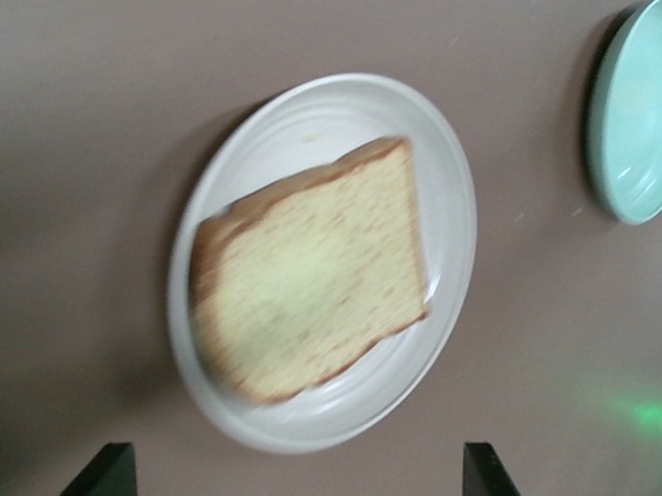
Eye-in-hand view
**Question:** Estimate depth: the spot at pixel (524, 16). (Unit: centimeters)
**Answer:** 38.4 centimeters

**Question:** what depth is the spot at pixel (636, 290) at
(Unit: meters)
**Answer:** 0.611 meters

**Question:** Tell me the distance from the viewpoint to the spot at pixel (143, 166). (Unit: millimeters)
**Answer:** 241 millimeters

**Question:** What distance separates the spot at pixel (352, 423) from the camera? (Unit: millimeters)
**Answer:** 327 millimeters

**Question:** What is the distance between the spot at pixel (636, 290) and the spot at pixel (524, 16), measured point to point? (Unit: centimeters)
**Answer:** 37.1 centimeters

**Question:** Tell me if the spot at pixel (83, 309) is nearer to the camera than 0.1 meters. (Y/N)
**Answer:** N

